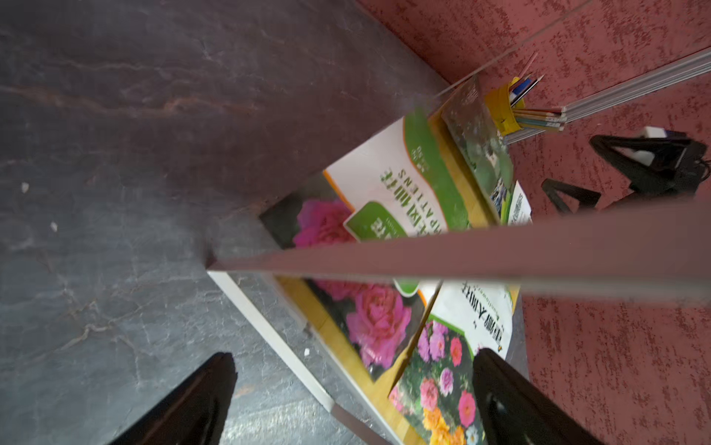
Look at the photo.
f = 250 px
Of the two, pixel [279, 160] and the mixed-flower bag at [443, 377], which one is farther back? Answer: pixel [279, 160]
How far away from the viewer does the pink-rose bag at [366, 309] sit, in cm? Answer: 13.1 centimetres
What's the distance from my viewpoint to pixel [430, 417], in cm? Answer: 14.8 centimetres
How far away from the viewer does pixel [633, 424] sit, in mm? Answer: 528 millimetres
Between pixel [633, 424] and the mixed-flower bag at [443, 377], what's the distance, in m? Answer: 0.723 metres
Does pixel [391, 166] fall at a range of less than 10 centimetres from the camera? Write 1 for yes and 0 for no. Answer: 0
